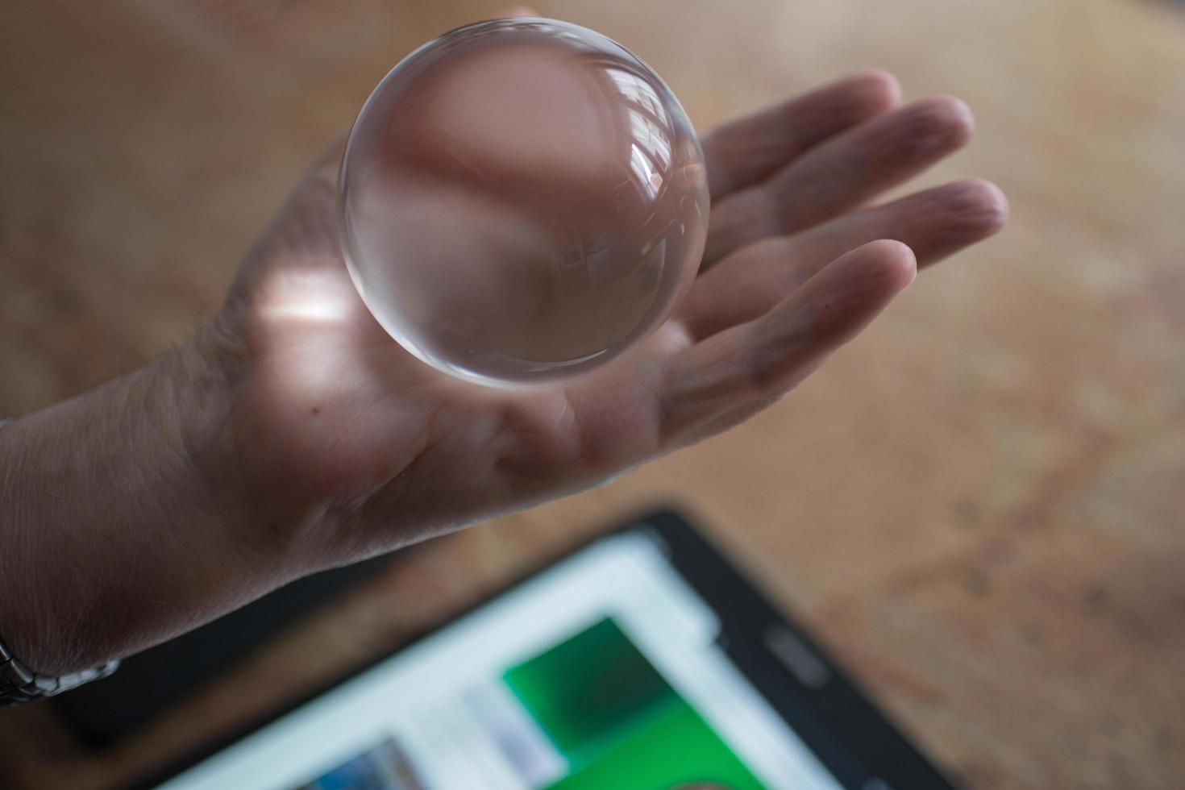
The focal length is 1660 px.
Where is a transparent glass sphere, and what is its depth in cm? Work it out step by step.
Position in the image: (523, 201)
Edges: (352, 275), (690, 126)
Apparent size = √((690 - 352)² + (275 - 126)²) = 369 px
Real size ≈ 7.6 cm
Distance = focal length · real size / apparent size = 1660 · 7.6 / 369 = 34.2 cm
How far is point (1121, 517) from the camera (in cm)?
48.3
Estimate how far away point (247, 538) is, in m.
0.368
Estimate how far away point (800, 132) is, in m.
0.428
